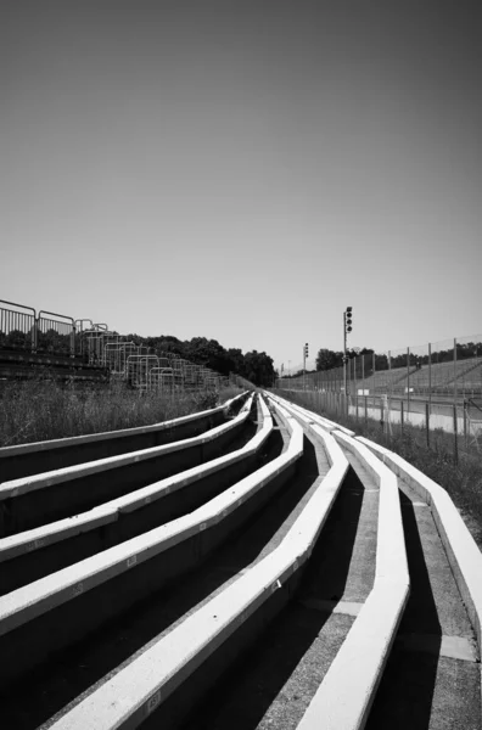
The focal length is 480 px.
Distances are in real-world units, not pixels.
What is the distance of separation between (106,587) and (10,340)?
1156 cm

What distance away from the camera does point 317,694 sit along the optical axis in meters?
1.74

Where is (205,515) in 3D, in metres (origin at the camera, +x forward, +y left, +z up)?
(3.25, 0.24, -1.02)

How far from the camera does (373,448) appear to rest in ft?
28.3

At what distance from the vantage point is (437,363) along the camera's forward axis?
48.9 ft

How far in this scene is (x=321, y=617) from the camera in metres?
2.64

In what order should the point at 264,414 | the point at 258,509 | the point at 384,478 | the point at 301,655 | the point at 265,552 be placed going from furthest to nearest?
the point at 264,414, the point at 384,478, the point at 258,509, the point at 265,552, the point at 301,655

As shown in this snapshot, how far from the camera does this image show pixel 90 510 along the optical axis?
3285 mm

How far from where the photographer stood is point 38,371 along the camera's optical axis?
952cm

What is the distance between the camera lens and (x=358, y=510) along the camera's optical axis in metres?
4.77

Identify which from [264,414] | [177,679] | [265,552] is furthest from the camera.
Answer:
[264,414]

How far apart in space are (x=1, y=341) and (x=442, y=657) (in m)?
11.7

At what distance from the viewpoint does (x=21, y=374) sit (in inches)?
350

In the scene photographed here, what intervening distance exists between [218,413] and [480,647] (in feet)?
24.5

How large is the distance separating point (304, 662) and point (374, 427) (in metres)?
11.2

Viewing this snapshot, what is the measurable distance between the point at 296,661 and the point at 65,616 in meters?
1.06

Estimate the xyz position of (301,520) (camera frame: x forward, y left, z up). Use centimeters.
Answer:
(366, -46, -118)

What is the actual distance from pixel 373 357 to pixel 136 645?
65.0ft

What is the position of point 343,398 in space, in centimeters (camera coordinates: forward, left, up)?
(1931, -413, -135)

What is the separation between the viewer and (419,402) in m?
13.9

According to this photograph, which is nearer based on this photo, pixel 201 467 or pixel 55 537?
pixel 55 537

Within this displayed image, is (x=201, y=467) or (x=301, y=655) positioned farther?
(x=201, y=467)

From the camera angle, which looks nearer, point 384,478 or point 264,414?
point 384,478
